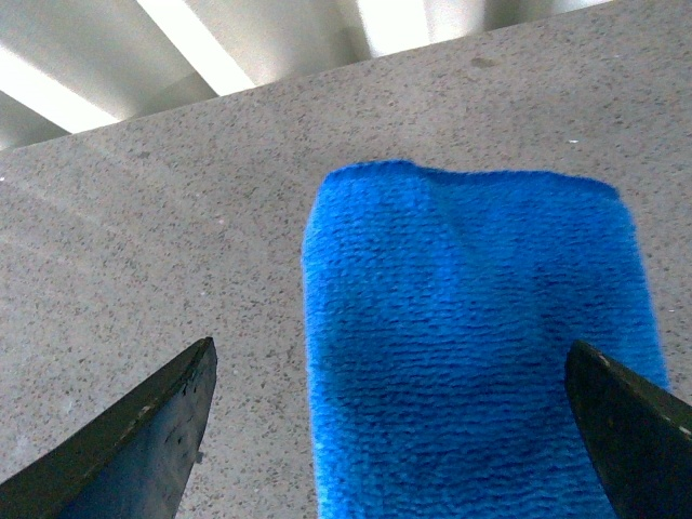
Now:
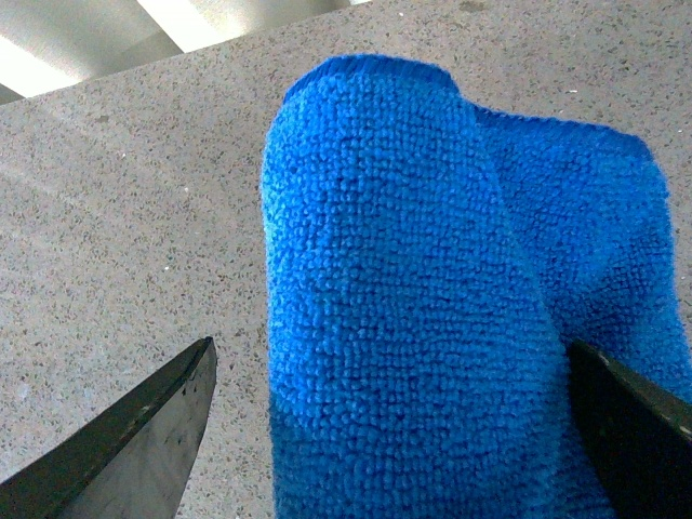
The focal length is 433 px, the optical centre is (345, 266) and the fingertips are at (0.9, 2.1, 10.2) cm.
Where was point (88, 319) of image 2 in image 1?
[129, 339]
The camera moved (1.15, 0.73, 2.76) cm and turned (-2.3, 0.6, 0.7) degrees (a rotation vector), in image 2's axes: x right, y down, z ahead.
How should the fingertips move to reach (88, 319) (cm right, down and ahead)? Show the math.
In image 1: (129, 339)
Lens distortion: small
Without the rotation = (129, 339) rotated by (2.3, -0.6, -0.7) degrees = (125, 324)
Shift in x = 125 - 88 = 37 px
Pixels from centre = 125 - 345 = -220 px
Depth = (focal length * move right - pixels from centre * move ahead) / shift = (433 * 1.15 - (-220) * 2.76) / 37 = (497.95 - (-607.2)) / 37 = 1105.15 / 37 = 29.9 cm
Right of the camera ≈ -17.9 cm
Down from the camera ≈ 3.7 cm
Offset = (right, down, depth) - fingertips = (-17.9, 3.7, 29.9) - (0.9, 2.1, 10.2) = (-18.8, 1.6, 19.7) cm
Between the fingers? no
